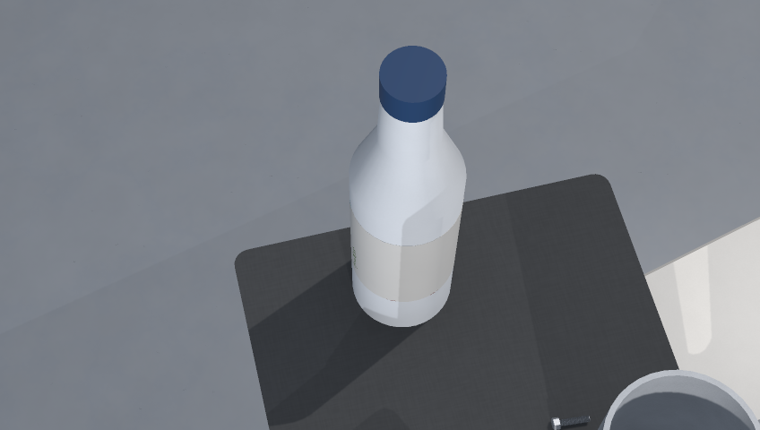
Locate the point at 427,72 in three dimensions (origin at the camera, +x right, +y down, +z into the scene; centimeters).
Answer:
(2.1, -6.3, 54.6)

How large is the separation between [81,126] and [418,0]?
1.485 feet

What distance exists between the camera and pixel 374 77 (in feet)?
5.025

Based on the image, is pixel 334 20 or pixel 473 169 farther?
pixel 334 20

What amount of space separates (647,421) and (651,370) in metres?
0.050

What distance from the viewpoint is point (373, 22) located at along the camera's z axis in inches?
61.73

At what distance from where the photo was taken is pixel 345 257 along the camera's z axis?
759 mm

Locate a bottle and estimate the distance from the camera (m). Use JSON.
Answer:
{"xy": [406, 195], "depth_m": 0.601}

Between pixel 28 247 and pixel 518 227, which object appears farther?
pixel 28 247

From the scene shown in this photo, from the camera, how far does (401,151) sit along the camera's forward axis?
57.8cm

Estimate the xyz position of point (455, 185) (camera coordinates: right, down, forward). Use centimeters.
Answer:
(3.8, -1.4, 61.5)

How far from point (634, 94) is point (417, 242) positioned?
95.2 cm

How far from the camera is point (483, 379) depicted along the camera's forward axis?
72.5 centimetres

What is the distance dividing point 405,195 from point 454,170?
29 millimetres

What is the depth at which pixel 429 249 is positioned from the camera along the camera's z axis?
2.118ft

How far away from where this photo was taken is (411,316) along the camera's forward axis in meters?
0.725

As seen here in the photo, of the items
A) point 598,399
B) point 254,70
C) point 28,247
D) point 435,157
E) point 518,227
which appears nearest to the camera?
point 435,157

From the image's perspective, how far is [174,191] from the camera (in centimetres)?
145.9
